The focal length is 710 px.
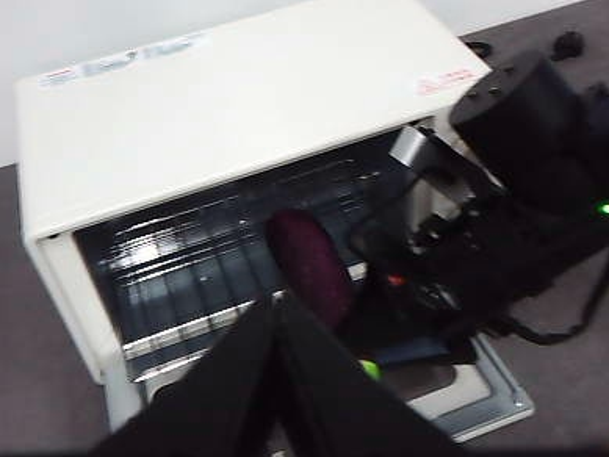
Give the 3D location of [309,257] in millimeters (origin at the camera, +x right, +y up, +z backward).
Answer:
(3, -21, -532)

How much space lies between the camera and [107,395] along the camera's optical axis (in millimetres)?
571

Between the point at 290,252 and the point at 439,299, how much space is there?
16.8cm

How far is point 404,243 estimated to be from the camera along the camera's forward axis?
42.8 cm

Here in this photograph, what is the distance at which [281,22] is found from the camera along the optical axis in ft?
2.031

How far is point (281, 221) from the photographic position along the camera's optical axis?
1.856 ft

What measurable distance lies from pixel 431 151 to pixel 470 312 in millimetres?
96

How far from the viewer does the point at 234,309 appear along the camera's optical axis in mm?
598

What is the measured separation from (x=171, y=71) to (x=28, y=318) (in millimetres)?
284

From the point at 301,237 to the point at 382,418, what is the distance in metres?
0.461

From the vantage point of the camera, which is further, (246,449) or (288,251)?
(288,251)

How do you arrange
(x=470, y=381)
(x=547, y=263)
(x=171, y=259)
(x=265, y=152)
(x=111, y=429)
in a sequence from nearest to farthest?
(x=547, y=263)
(x=265, y=152)
(x=470, y=381)
(x=111, y=429)
(x=171, y=259)

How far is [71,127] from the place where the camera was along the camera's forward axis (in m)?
0.541

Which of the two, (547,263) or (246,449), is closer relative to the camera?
(246,449)

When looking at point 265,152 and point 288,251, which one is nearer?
point 265,152

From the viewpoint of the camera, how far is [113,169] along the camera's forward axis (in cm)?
49.6

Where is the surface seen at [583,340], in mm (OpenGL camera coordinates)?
(230, -91, -609)

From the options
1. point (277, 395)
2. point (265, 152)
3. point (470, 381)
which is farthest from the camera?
point (470, 381)

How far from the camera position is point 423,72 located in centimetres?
54.1

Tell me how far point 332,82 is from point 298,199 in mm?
169

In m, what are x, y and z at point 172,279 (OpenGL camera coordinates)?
(-0.117, -0.045, -0.631)

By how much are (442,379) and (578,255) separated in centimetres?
22.1

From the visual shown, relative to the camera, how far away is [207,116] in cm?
53.2
